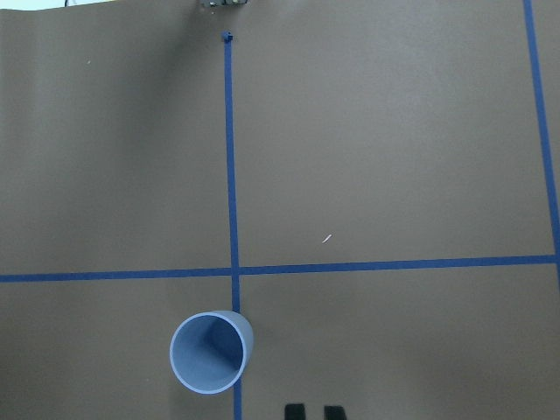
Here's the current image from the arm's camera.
Tell me the distance from the viewpoint to the spot at pixel (422, 171).
Estimated at 51.1 cm.

Need depth of the spot at pixel (354, 325) from the camera.
I'd estimate 49.5 cm.

Judge whether the spot at pixel (0, 169) lies more than 30 cm away from the camera. (Y/N)
Y

